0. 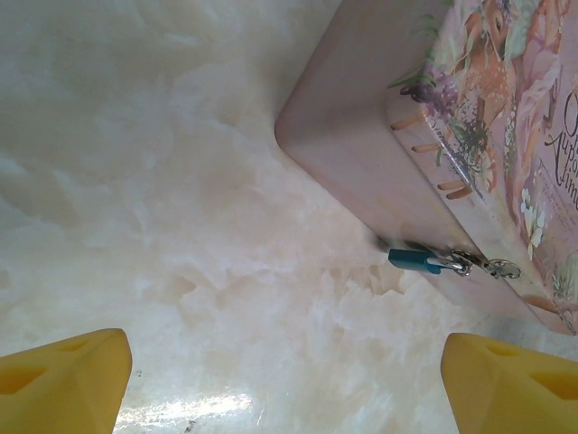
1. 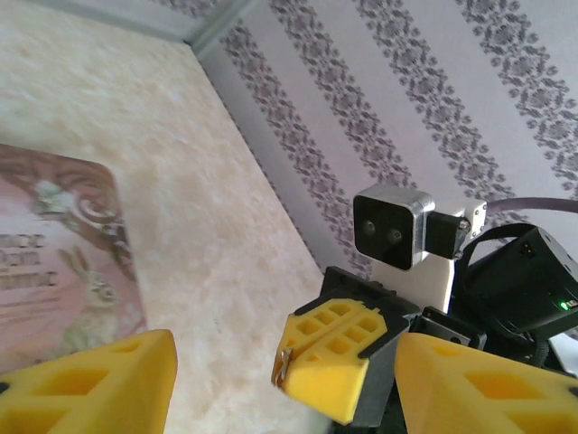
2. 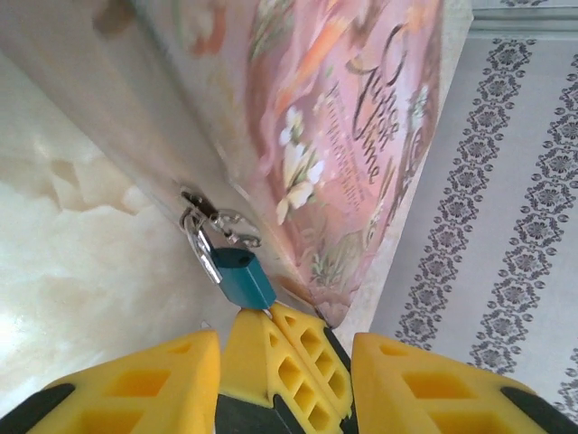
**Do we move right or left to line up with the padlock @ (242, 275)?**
Left.

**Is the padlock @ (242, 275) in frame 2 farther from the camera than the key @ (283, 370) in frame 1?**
No.

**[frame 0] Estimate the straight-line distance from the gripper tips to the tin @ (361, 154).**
92mm.

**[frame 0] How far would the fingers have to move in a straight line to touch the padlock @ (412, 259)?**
146mm.

